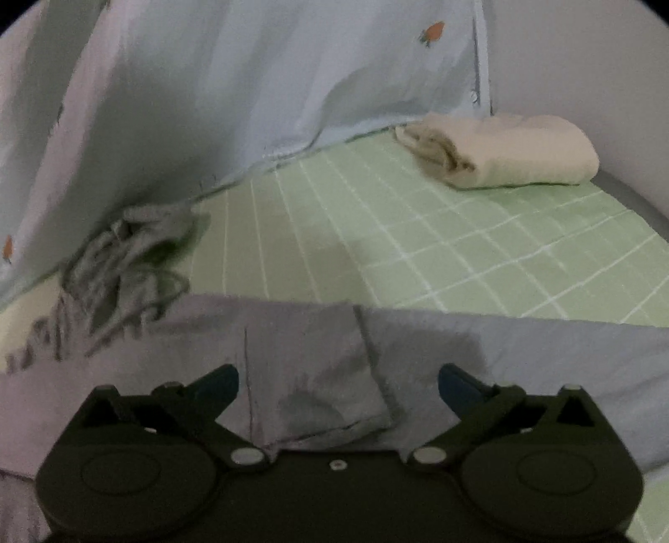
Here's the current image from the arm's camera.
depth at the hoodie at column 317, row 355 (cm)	19.0
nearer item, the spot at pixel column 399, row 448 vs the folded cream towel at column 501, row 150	spot at pixel column 399, row 448
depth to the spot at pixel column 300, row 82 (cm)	36.6
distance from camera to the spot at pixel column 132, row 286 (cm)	25.3
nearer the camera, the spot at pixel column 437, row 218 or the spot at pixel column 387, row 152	spot at pixel column 437, row 218
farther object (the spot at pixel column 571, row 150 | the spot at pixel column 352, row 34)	spot at pixel column 352, row 34
